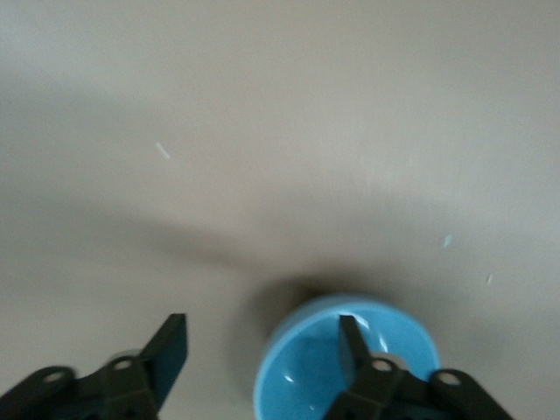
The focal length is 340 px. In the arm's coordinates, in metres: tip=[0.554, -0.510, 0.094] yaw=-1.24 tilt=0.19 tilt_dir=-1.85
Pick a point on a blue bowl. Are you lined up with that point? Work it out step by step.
Blue bowl: at (307, 367)
Going straight down, the gripper lands at: (249, 272)
Offset right in the image ≈ 0.042 m
Offset up in the image ≈ -0.078 m
Image right, in the arm's axes = (cos(yaw), sin(yaw)) = (cos(-1.24), sin(-1.24)) = (0.325, -0.946)
Image up, in the arm's axes = (-sin(yaw), cos(yaw)) = (0.946, 0.325)
Move = offset right × image right + offset up × image up = 0.042 × (0.325, -0.946) + (-0.078) × (0.946, 0.325) = (-0.060, -0.065) m
Goal = tip + move = (0.554, -0.510) + (-0.060, -0.065) = (0.494, -0.575) m
Length of the move = √((-0.060)² + (-0.065)²) = 0.088 m
Lined up (within 0.02 m)? 0.088 ≥ 0.02, so no
